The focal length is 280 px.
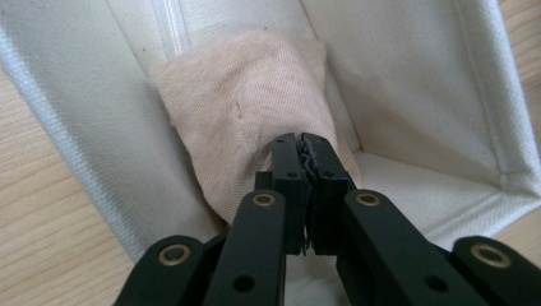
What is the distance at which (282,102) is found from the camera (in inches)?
4.45

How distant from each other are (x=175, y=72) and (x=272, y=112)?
4.5cm

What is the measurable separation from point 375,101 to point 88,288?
185 mm

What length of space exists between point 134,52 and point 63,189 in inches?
3.18

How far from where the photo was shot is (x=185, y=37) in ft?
0.473

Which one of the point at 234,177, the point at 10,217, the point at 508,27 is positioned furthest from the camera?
the point at 508,27

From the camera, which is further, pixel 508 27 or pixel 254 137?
pixel 508 27

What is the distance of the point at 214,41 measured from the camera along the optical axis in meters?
0.128

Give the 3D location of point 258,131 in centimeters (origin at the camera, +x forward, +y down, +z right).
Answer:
(11.5, -0.9, -0.5)

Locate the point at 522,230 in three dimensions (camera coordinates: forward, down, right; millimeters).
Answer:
(216, 60, 198)

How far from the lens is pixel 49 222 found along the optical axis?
0.145m

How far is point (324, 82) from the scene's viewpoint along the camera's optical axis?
151 millimetres

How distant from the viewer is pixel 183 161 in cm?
13.1

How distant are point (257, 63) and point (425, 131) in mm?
80

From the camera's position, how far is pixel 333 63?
157mm

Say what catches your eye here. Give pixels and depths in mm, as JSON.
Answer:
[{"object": "folded beige knit cloth", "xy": [255, 109], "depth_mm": 121}]

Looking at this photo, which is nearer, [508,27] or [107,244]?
[107,244]

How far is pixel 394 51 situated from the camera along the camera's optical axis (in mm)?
113
